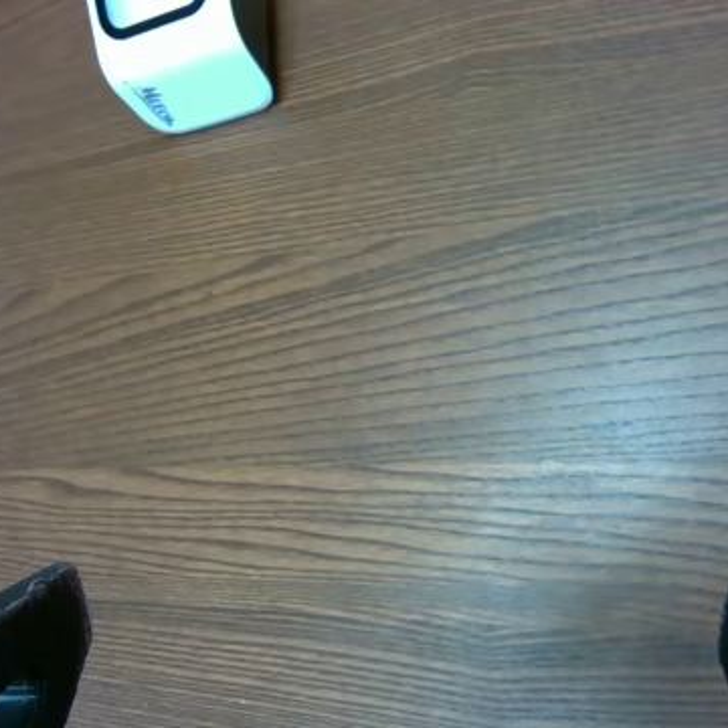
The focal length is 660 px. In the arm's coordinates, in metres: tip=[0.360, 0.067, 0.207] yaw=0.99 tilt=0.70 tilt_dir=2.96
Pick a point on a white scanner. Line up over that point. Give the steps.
White scanner: at (185, 57)
Spot straight below the gripper: (552, 534)
Offset right in the image ≈ -0.179 m
Offset up in the image ≈ 0.250 m
Image right, in the arm's axes = (cos(yaw), sin(yaw)) = (cos(0.99), sin(0.99)) = (0.549, 0.836)
Image up, in the arm's axes = (-sin(yaw), cos(yaw)) = (-0.836, 0.549)
Move = offset right * image right + offset up * image up = -0.179 * (0.549, 0.836) + 0.250 * (-0.836, 0.549) = (-0.307, -0.012) m
Target = tip + move = (0.360, 0.067) + (-0.307, -0.012) = (0.053, 0.055) m
Length of the move = sqrt((-0.307)^2 + (-0.012)^2) = 0.307 m
Already lined up (within 0.02 m)? 0.307 >= 0.02, so no
